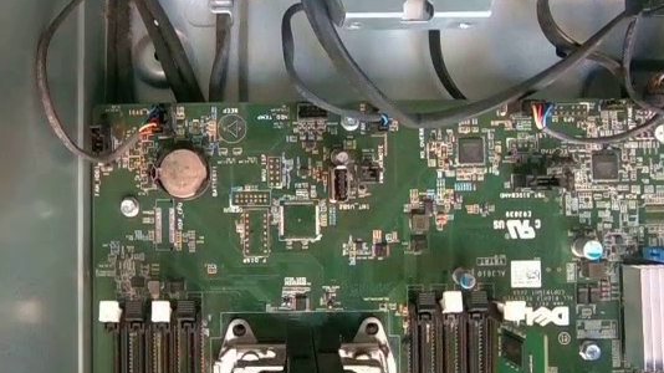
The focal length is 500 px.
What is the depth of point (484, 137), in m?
0.211
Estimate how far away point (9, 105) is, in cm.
15.4
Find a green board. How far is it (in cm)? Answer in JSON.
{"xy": [483, 195], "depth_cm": 21.0}
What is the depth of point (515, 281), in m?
0.208
